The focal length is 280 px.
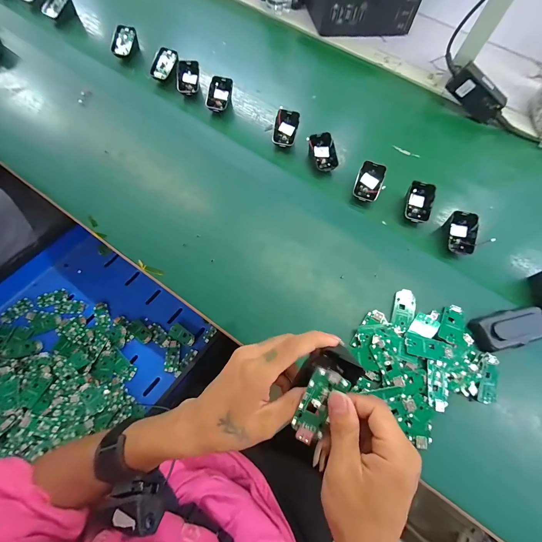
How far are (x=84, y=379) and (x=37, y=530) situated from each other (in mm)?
381

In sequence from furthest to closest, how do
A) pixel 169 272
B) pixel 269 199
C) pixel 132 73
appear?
1. pixel 132 73
2. pixel 269 199
3. pixel 169 272

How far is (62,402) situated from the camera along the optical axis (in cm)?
54.4

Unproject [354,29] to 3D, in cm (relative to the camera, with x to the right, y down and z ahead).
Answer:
(20.6, -59.5, 68.4)

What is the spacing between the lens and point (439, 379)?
1.236ft

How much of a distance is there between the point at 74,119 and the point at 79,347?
0.47 metres

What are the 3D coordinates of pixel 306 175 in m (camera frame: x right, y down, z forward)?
(0.067, -0.181, 0.526)

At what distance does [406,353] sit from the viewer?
1.254 ft

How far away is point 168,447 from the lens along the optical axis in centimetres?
24.0

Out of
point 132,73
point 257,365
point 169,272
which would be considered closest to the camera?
point 257,365

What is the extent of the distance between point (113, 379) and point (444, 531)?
1027 millimetres

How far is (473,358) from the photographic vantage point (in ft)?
1.29

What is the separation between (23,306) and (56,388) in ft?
0.72

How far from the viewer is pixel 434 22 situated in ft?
2.23

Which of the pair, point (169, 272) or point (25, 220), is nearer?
point (169, 272)

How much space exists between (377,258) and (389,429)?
0.30 meters

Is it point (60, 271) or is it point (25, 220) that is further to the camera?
point (60, 271)

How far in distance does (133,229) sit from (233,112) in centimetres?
33.2

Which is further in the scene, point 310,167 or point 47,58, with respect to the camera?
point 47,58

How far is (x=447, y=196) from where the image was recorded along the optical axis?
0.69 metres

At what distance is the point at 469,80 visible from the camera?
0.56m

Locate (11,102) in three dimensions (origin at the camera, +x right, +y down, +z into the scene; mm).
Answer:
(-538, -349, 575)

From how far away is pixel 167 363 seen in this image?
0.59 m
